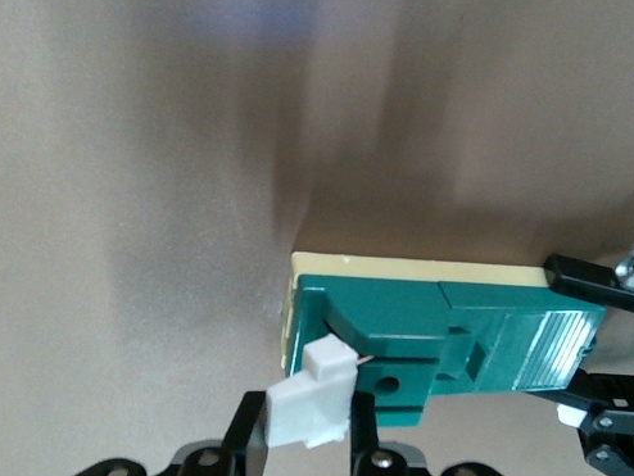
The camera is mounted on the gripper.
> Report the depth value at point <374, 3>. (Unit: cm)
14.5 cm
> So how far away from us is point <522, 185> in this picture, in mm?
181 mm
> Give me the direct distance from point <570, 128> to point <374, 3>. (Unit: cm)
8.4 cm
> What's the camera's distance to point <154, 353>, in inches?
7.9 in
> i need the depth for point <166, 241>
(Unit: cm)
17.7 cm
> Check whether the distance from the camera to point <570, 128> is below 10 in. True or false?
true
